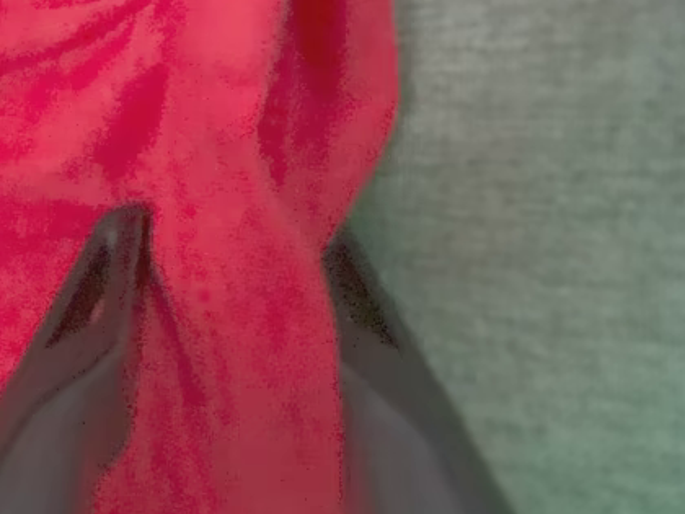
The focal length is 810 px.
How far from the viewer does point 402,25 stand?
3.38 inches

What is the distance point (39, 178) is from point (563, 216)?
2.30 inches

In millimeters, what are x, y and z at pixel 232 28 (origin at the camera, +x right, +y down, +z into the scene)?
(-11, -23, 79)

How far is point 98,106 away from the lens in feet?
0.285

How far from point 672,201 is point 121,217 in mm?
59

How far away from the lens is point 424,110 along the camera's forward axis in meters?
0.088

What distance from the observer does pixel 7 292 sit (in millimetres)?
94

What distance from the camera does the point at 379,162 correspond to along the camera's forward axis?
0.090 meters

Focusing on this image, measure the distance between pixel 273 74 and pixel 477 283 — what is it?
0.032 meters

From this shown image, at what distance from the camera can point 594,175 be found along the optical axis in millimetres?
88

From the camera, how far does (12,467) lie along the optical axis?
2.58 inches

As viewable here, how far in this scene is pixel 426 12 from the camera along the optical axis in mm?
85

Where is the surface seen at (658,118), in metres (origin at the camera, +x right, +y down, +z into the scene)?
(0.032, -0.014, 0.086)

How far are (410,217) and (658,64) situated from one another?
0.029 metres

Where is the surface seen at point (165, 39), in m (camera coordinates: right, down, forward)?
(-0.019, -0.024, 0.085)

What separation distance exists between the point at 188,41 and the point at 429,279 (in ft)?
0.123

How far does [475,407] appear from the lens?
0.094m
